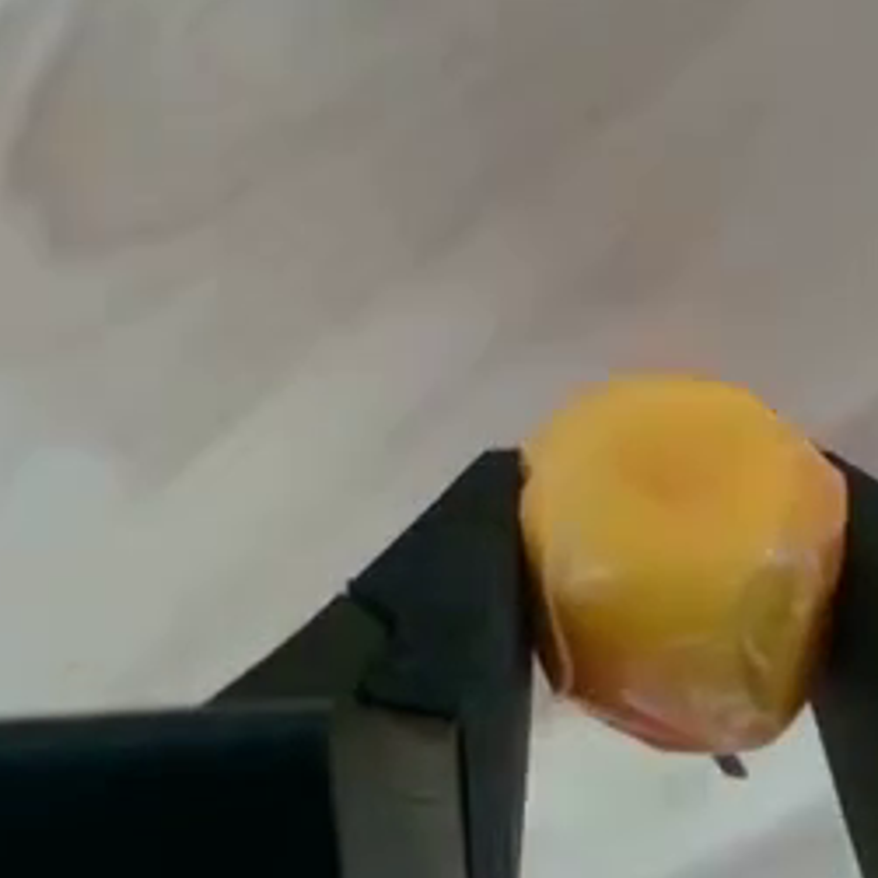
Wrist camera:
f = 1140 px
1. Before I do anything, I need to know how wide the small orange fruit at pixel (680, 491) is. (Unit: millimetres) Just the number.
23
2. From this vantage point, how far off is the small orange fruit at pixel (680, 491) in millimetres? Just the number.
83
